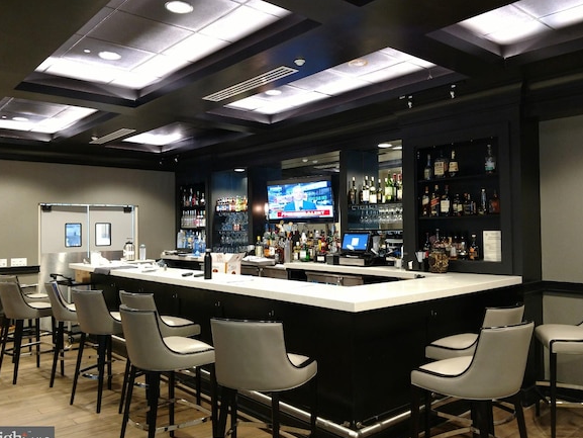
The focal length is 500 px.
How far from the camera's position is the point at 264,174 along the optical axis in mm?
7866

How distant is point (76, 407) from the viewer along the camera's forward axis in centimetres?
433

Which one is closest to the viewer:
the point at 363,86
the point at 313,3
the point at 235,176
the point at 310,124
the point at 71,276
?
the point at 313,3

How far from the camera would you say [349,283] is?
18.4ft

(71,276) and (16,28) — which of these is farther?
(71,276)

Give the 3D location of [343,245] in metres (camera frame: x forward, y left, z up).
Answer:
(6.03, -0.62, -0.31)

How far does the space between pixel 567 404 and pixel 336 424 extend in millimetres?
1804

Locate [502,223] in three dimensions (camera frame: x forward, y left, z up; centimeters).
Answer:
(444, -188, -4)

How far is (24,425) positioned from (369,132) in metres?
4.36

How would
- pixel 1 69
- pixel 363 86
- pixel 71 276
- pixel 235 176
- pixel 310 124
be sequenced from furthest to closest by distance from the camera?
pixel 235 176
pixel 71 276
pixel 310 124
pixel 363 86
pixel 1 69

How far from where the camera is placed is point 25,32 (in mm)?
3193

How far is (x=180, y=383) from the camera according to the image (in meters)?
4.80

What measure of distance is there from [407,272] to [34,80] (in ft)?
12.9

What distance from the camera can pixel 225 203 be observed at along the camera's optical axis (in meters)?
8.35

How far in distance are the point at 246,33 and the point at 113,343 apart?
4.08 meters

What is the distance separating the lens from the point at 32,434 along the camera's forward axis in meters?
3.42

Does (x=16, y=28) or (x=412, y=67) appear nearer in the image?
(x=16, y=28)

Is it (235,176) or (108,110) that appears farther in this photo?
(235,176)

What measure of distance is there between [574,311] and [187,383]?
354 centimetres

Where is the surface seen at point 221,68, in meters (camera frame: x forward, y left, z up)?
(4.00, 0.56, 1.20)

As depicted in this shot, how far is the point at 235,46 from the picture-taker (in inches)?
154

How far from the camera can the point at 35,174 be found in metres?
7.72

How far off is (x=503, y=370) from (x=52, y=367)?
4.59 m
